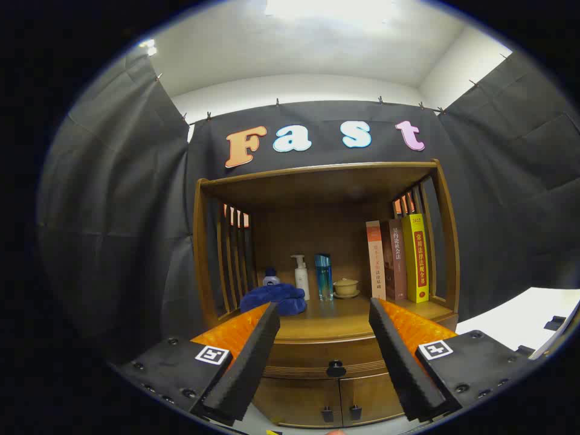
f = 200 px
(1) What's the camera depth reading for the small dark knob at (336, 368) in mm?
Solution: The estimated depth of the small dark knob at (336, 368) from the camera is 270 millimetres.
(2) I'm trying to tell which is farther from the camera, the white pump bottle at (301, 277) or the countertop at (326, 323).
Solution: As for the white pump bottle at (301, 277) and the countertop at (326, 323), the farther away is the white pump bottle.
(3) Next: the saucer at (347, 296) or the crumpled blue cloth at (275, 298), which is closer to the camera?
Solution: For the saucer at (347, 296) versus the crumpled blue cloth at (275, 298), closer to the camera is the crumpled blue cloth.
